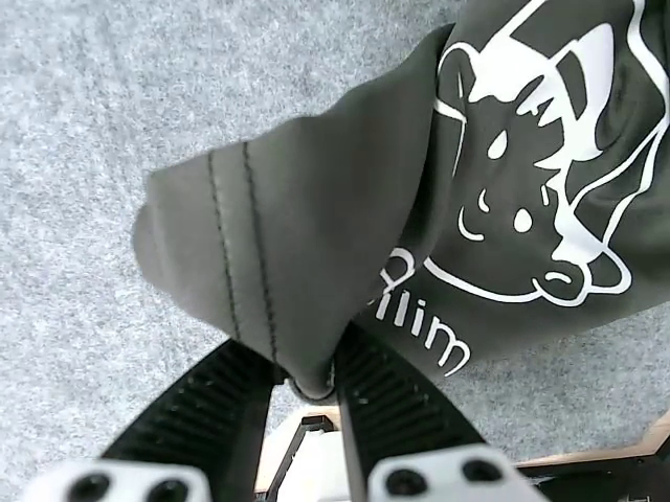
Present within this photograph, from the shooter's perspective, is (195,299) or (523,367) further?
(523,367)

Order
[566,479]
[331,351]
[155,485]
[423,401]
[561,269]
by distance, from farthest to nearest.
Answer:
[566,479], [561,269], [331,351], [423,401], [155,485]

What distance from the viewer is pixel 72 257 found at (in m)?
0.246

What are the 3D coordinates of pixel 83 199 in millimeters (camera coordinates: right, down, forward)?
(-118, -22, 236)

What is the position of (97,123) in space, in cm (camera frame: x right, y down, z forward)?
(-10.5, -5.6, 22.3)

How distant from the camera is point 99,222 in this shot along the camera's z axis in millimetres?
239

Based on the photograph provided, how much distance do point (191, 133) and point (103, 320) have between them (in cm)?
11.5

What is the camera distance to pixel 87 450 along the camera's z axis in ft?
0.953

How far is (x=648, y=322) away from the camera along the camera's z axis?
0.714 ft

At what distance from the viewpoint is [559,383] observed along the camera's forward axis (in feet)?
0.765

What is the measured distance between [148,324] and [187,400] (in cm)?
17.7

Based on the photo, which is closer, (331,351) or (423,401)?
(423,401)

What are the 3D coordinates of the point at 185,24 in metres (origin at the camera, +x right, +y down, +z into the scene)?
(-0.059, -0.095, 0.207)

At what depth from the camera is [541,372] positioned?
23.3 cm

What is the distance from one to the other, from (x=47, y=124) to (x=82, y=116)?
0.058 ft

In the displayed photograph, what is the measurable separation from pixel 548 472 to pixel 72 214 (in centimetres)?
27.6

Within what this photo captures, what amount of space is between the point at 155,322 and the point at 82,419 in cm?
8.4

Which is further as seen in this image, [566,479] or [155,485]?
[566,479]

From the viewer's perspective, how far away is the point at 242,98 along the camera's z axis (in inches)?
8.50

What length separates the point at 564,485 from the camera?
243 mm

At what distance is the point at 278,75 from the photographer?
0.212 m

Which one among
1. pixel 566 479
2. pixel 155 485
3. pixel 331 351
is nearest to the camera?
pixel 155 485

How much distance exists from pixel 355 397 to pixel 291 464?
19.3 centimetres
